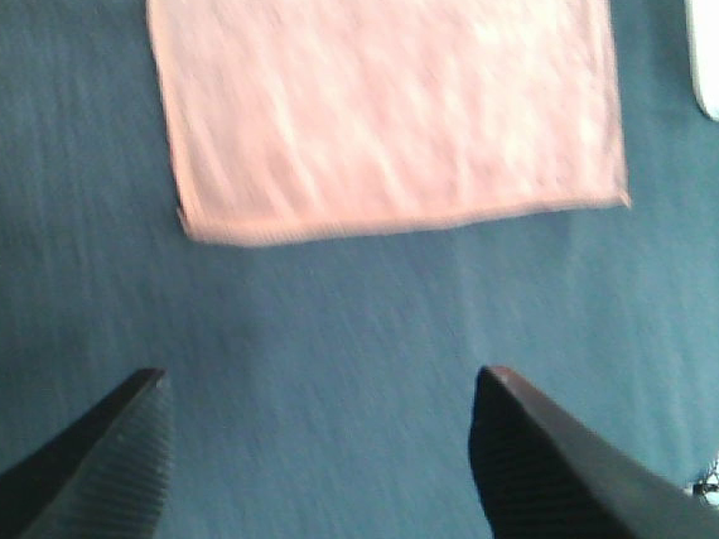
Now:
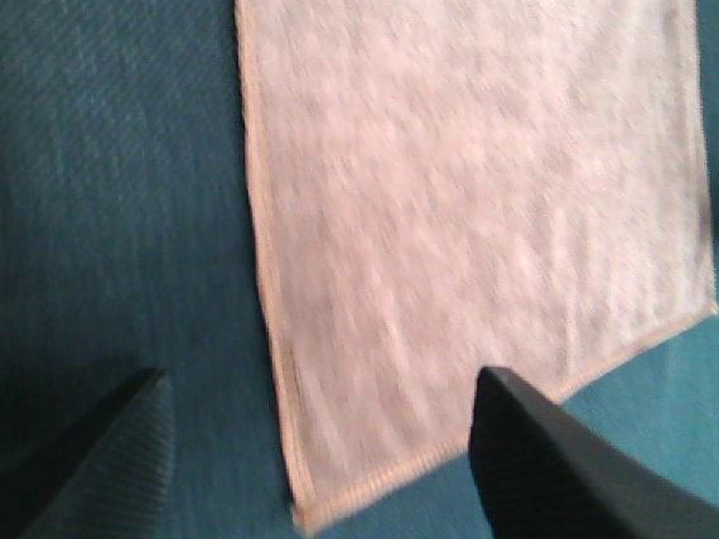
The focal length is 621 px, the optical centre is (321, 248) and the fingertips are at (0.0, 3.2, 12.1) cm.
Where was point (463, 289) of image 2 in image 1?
[351, 98]
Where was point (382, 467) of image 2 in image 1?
[268, 214]
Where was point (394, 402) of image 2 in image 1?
[280, 167]
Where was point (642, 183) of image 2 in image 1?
[541, 62]
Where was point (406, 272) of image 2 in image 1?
[294, 66]
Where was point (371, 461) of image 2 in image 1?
[258, 207]
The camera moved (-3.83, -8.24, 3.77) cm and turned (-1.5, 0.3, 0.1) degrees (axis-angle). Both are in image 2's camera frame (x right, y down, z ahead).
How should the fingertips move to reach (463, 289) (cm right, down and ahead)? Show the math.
Same point in image 1: (351, 98)
Lens distortion: small
Without the rotation = (351, 98) rotated by (1.5, -0.3, -0.1) degrees = (348, 81)
Disparity in y = 81 − 289 = -208 px
Pixels from centre = 81 − 248 = -167 px
Depth = (focal length × move down − pixels from centre × move ahead) / disparity = (621 × (-8.24) − (-167) × 3.77) / (-208) = (-5117.04 − (-629.59)) / (-208) = -4487.45 / (-208) = 21.6 cm
Right of the camera = (x − centre x) × depth / focal length = (463 − 321) × 21.6 / 621 = 4.9 cm
Down from the camera = (y − centre y) × depth / focal length = (289 − 248) × 21.6 / 621 = 1.4 cm
From the fingertips = (right, down, depth) − fingertips = (4.9, 1.4, 21.6) − (0.0, 3.2, 12.1) = (4.9, -1.8, 9.5) cm
Between the fingers? no
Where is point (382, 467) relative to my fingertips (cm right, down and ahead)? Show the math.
Same point in image 1: (268, 214)
Lens distortion: small
Without the rotation = (268, 214) rotated by (1.5, -0.3, -0.1) degrees = (265, 198)
Disparity in y = 198 − 467 = -269 px
Pixels from centre = 198 − 248 = -50 px
Depth = (focal length × move down − pixels from centre × move ahead) / disparity = (621 × (-8.24) − (-50) × 3.77) / (-269) = (-5117.04 − (-188.5)) / (-269) = -4928.54 / (-269) = 18.3 cm
Right of the camera = (x − centre x) × depth / focal length = (382 − 321) × 18.3 / 621 = 1.8 cm
Down from the camera = (y − centre y) × depth / focal length = (467 − 248) × 18.3 / 621 = 6.5 cm
From the fingertips = (right, down, depth) − fingertips = (1.8, 6.5, 18.3) − (0.0, 3.2, 12.1) = (1.8, 3.3, 6.2) cm
Between the fingers? no
